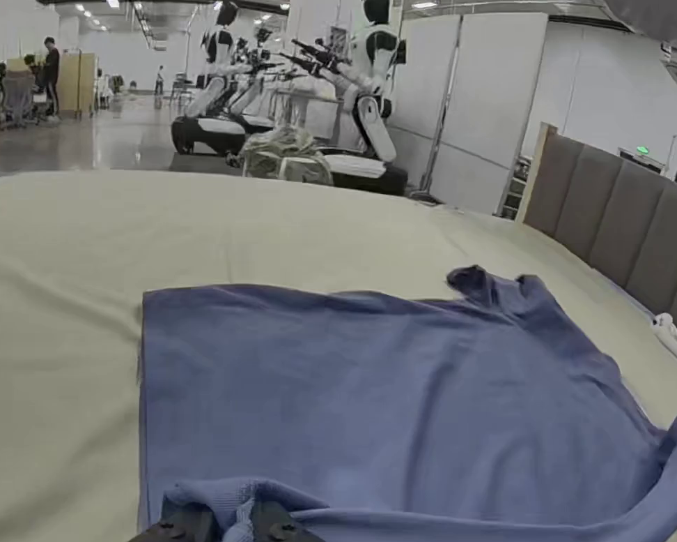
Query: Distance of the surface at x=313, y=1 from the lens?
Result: Somewhere near 526.6 cm.
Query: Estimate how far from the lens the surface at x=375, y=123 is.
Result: Looks like 275.2 cm.
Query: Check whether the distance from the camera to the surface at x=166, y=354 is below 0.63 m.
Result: yes
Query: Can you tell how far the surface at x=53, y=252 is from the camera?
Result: It's about 44.9 cm away.
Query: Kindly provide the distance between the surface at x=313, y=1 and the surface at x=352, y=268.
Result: The distance is about 623.0 cm.
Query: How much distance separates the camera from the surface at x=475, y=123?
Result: That's 314.9 cm.
